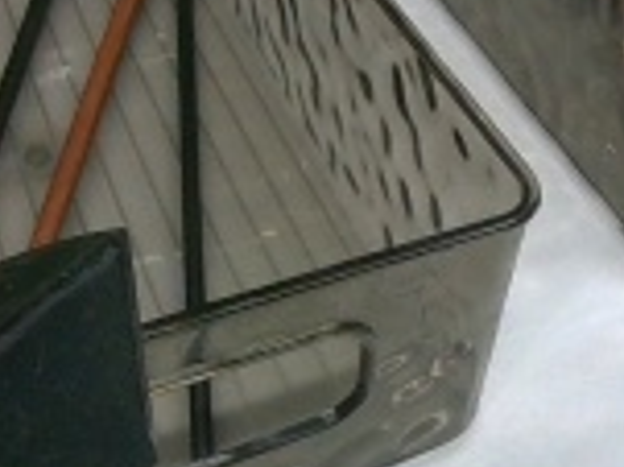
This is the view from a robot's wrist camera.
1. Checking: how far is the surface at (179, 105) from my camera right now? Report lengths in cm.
Around 29.0 cm
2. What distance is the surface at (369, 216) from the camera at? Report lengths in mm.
Around 247 mm
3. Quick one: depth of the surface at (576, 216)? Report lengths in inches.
Around 10.3 in
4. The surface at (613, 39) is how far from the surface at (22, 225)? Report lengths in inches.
Around 6.6 in
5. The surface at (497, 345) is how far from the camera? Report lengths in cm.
Around 23.1 cm
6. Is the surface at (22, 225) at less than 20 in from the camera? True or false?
True
